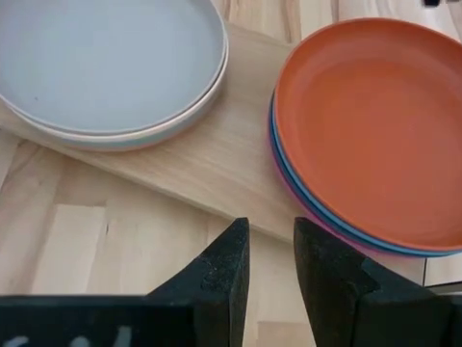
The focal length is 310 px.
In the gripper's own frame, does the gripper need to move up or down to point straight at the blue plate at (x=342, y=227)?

Down.

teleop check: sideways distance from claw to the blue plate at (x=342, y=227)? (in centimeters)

Right by 5.3 centimeters.

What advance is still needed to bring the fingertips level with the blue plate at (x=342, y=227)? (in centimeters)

Approximately 8.8 centimeters.

